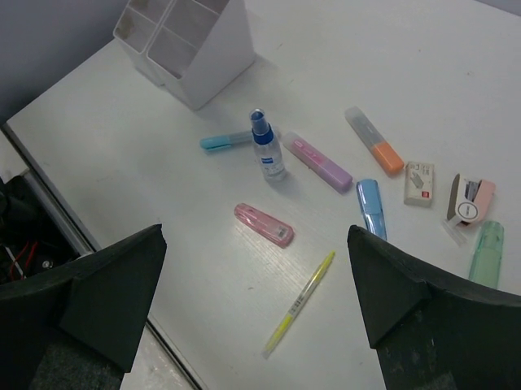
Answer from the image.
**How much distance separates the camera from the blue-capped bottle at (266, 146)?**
36.8 cm

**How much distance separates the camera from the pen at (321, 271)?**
38.1 cm

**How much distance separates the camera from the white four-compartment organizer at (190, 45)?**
46.1 cm

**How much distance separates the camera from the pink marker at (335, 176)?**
41.5 cm

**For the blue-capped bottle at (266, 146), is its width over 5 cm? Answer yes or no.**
No

